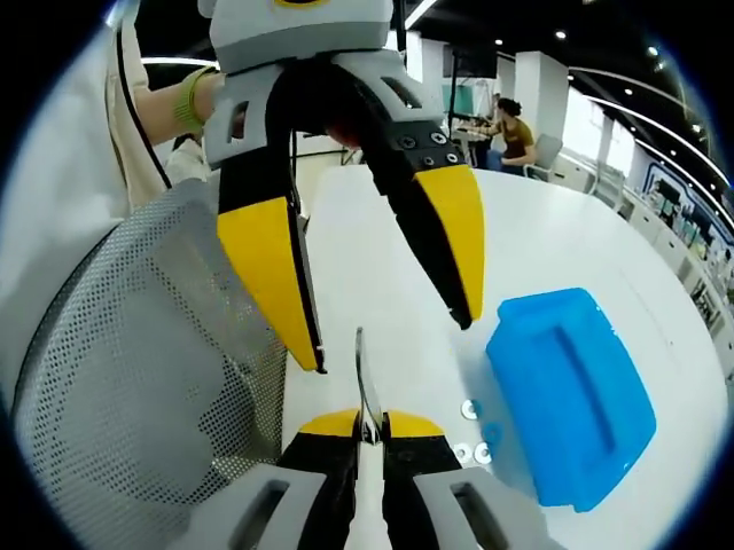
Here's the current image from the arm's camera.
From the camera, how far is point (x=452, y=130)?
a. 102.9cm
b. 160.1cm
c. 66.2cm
b
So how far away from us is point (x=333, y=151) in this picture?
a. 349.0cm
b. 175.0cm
a
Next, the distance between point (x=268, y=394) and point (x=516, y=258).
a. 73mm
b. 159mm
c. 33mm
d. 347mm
d
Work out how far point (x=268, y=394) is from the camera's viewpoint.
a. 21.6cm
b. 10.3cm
a
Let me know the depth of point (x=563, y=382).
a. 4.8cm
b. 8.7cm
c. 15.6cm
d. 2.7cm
c
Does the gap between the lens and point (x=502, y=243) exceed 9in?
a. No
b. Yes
b
